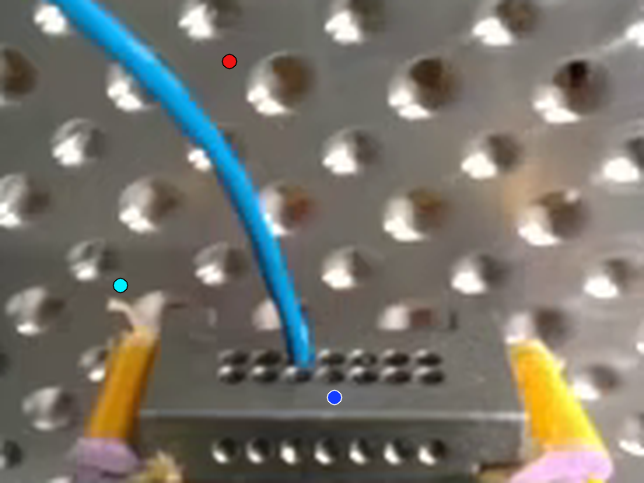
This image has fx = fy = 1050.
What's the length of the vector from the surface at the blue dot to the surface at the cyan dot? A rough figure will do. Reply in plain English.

The Euclidean distance from the surface at the blue dot to the surface at the cyan dot measures 64 mm.

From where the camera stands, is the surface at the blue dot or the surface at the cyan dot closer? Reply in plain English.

The surface at the blue dot and the surface at the cyan dot differ in depth, and the closer of them is the surface at the blue dot.

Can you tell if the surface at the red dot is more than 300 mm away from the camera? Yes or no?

No.

